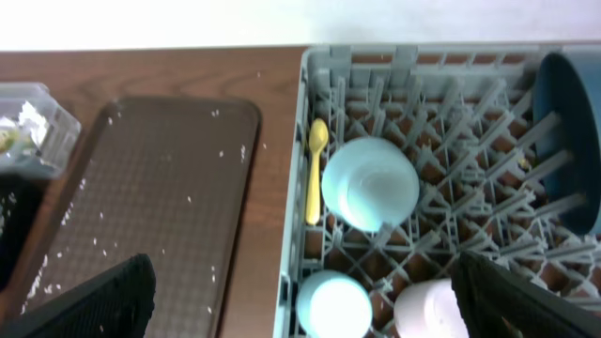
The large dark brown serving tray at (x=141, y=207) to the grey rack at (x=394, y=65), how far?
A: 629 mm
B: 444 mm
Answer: B
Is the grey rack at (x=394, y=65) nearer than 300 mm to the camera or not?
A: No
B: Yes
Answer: A
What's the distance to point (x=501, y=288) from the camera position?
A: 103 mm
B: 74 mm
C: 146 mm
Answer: B
